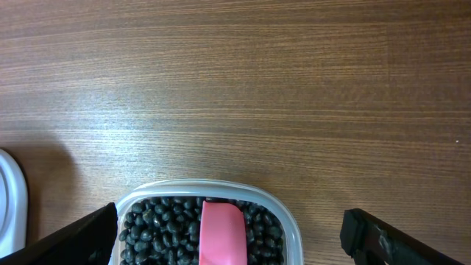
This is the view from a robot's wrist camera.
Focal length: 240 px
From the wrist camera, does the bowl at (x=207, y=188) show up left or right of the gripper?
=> left
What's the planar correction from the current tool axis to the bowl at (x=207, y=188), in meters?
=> left 0.021 m, then down 0.048 m
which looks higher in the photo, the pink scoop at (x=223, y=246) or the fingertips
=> the fingertips
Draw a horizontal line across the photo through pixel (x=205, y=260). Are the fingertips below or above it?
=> above
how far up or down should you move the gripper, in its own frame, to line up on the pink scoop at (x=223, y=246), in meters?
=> down 0.080 m
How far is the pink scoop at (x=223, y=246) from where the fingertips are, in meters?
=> 0.096 m
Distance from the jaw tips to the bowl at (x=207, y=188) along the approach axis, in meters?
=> 0.082 m
